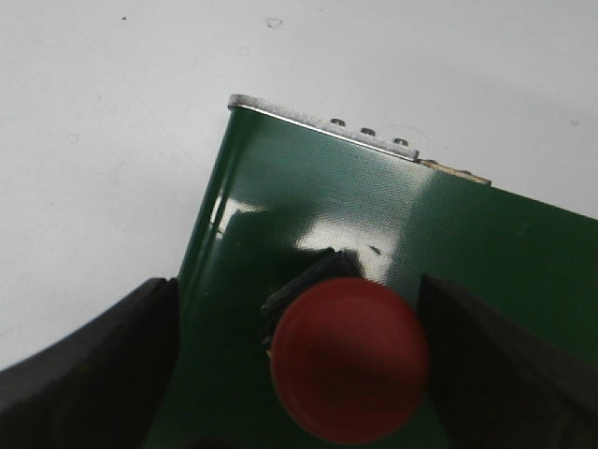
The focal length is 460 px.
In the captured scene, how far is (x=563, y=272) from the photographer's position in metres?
0.187

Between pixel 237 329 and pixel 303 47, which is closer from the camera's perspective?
pixel 237 329

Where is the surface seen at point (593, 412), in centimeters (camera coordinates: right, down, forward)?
(4.0, 2.8, 6.2)

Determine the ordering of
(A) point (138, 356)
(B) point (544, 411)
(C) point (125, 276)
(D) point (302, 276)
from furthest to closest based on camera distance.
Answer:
(C) point (125, 276), (D) point (302, 276), (A) point (138, 356), (B) point (544, 411)

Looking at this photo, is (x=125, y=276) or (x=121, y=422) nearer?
(x=121, y=422)

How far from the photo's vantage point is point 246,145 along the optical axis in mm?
185

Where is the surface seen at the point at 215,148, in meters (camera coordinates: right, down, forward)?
(-0.047, -0.031, 0.256)

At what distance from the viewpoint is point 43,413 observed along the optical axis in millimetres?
63

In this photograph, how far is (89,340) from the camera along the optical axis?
0.270 feet

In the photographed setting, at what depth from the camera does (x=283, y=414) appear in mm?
180

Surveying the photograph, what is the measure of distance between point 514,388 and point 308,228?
113 millimetres

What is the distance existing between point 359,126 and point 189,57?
0.338 feet

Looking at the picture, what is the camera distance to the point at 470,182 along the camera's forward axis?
18.7cm

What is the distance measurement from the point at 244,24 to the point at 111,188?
4.62 inches

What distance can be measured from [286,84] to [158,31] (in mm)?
77

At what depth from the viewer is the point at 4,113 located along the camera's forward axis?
0.251m

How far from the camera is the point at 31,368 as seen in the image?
0.073 metres

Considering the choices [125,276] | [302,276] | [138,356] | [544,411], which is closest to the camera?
[544,411]

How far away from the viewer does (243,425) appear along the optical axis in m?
0.179

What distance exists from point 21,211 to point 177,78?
0.364 feet

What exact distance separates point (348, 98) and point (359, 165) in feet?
0.286

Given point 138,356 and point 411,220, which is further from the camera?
point 411,220

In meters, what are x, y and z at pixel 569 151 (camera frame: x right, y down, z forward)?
(0.154, -0.030, 0.264)
